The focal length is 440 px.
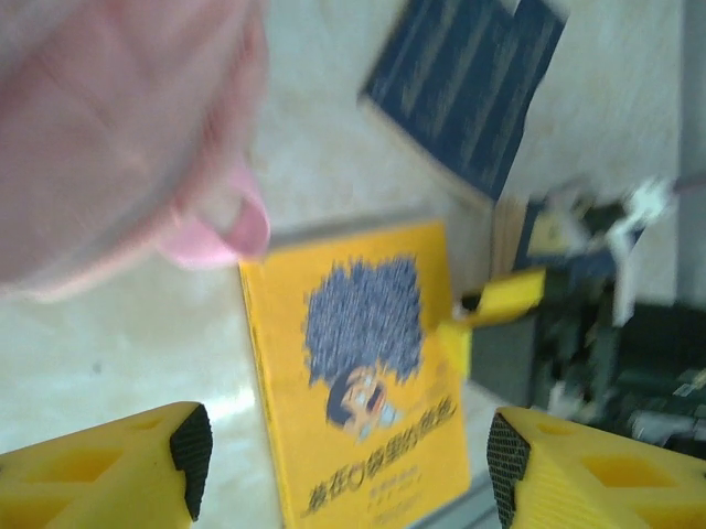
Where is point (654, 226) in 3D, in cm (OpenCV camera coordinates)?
(37.8, -5.1, 52.4)

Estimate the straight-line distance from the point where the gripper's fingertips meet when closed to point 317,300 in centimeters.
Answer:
16.0

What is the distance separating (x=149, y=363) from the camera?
217mm

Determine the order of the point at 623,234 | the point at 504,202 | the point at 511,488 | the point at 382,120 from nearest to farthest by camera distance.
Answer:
the point at 511,488
the point at 623,234
the point at 382,120
the point at 504,202

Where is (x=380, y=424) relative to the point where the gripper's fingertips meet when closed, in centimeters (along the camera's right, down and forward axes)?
(2.2, 6.9, 19.2)

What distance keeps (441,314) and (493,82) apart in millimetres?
182

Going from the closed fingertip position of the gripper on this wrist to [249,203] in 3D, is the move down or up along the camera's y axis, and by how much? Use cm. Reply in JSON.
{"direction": "up", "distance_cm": 6.9}

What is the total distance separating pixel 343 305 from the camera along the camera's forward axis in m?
0.262

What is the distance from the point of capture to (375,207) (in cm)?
28.7

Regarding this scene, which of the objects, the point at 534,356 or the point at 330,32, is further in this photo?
the point at 330,32

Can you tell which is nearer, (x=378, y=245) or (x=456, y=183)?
(x=378, y=245)

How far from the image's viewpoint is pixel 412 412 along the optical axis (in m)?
0.300

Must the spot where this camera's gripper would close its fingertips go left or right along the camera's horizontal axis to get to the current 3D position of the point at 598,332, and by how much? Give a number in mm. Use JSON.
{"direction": "right", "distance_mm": 128}

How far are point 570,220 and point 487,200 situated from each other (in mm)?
100

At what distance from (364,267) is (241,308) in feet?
0.256

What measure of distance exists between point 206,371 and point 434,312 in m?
0.155

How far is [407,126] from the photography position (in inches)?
11.44

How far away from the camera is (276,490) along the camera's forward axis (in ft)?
0.855

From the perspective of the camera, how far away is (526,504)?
7.6 cm

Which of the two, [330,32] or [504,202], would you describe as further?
[504,202]

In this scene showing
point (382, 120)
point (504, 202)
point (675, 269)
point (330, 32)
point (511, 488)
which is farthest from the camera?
point (675, 269)

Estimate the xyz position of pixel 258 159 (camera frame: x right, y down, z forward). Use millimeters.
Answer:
(-48, -60, 240)

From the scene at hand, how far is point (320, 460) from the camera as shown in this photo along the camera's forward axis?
26.3 cm

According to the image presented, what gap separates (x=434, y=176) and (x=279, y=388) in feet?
0.598

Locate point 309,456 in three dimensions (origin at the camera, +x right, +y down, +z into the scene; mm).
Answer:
(-22, 113, 259)

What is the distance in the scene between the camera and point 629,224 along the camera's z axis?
0.221 metres

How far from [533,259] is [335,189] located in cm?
17.8
